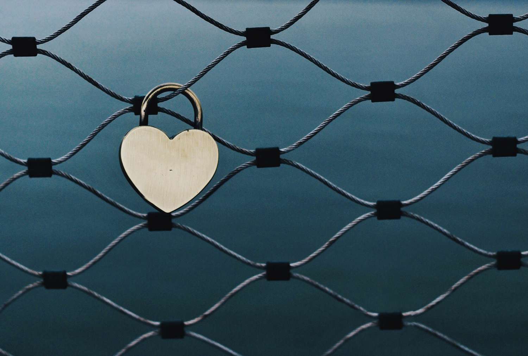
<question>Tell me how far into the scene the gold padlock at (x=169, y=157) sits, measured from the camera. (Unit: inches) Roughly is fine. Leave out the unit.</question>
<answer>15</answer>
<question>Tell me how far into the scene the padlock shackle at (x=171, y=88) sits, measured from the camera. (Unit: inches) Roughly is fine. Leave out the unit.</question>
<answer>15</answer>
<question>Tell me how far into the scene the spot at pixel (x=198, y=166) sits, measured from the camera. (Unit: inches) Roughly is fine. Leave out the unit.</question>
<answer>15</answer>
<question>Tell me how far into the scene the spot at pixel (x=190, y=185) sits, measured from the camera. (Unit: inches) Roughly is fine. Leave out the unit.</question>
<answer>15</answer>
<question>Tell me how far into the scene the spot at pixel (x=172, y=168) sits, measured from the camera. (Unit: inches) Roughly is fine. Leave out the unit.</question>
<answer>15</answer>
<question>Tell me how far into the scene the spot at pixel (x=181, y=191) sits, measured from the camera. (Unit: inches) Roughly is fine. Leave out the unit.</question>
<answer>15</answer>
